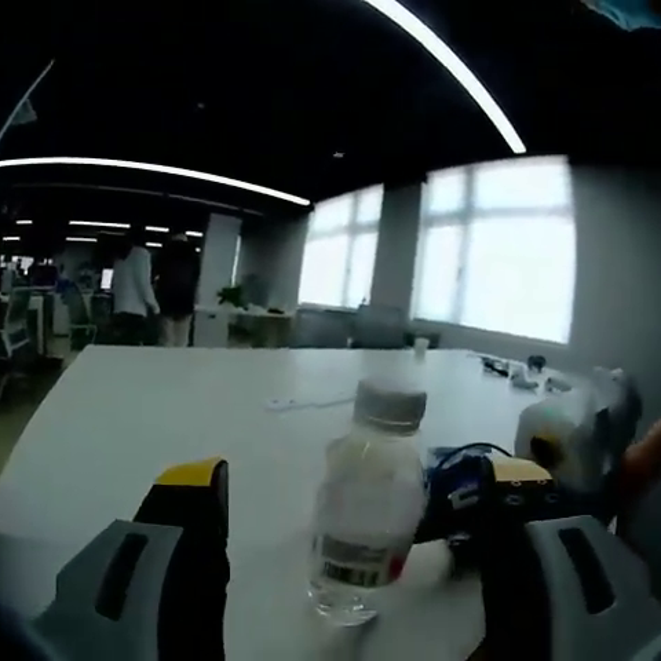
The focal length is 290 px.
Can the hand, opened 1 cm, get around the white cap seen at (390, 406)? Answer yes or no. no
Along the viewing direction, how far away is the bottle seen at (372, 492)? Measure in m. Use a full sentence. The bottle seen at (372, 492) is at a depth of 0.117 m.
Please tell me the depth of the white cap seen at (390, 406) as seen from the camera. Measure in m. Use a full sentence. From where the picture was taken, the white cap seen at (390, 406) is about 0.120 m away.
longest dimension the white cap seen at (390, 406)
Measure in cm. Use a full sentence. The real-world length of the white cap seen at (390, 406) comes to approximately 3.0 cm.
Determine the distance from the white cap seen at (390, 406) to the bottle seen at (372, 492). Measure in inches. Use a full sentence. Taking depth into account, the white cap seen at (390, 406) and the bottle seen at (372, 492) are 1.6 in apart.
